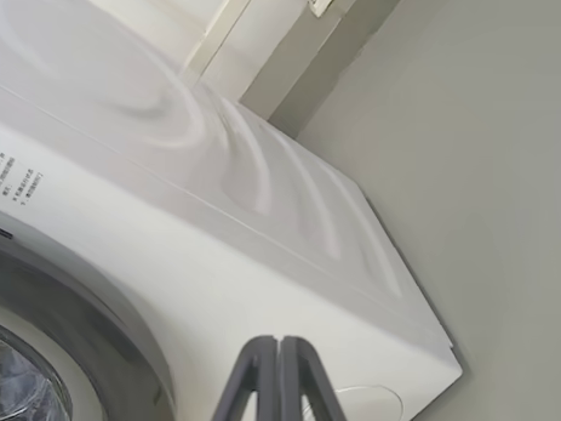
Tell me the distance from the camera to the spot at pixel column 459, row 391. (in mm) -> ~574 millimetres.
Tell me the distance from the camera to the spot at pixel column 493, row 193. (in mm) -> ~668 millimetres.
Tell me the distance from the camera to the spot at pixel column 212, row 261. (in mm) -> ~443 millimetres.
Tell me the distance from the camera to the spot at pixel column 261, row 34. (in mm) -> ~1178 millimetres.
Tell me the distance from the camera to the spot at pixel column 122, row 263. (in mm) -> ~430 millimetres.
Tell me the distance from the camera to the spot at pixel column 520, row 176. (in mm) -> ~651 millimetres.
depth of the spot at pixel column 53, row 218
(in mm) -> ~403 millimetres.
Could you tell me how far apart the spot at pixel column 520, row 176 and the spot at pixel column 261, row 34 really are? (in mm) -> ~677 millimetres.
